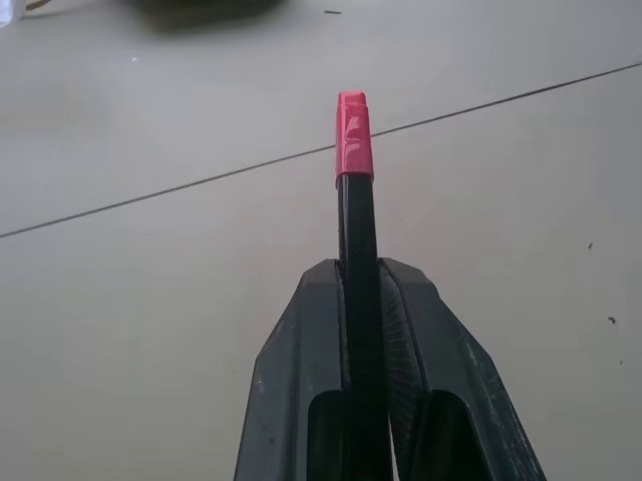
Compute the depth of the red cap at [351, 150] in camera coordinates. [centimeters] Answer: 10.5
Give me the depth of the marker at [357, 302]. [centimeters] Answer: 8.5
Can you tell if the spot at [201, 176] is more than 9 cm away from the camera? Answer: Yes
Say which is more distant from the camera: the spot at [295, 167] or the spot at [413, 410]. Answer: spot at [295, 167]
How far off is the spot at [263, 233] from whoever took this picture in centimeters? Answer: 19.0
So how far away from us is the spot at [347, 276] in this picture in centimeters? Answer: 8.9
What's the camera depth reading for the spot at [229, 166] in centimeters? Answer: 21.4
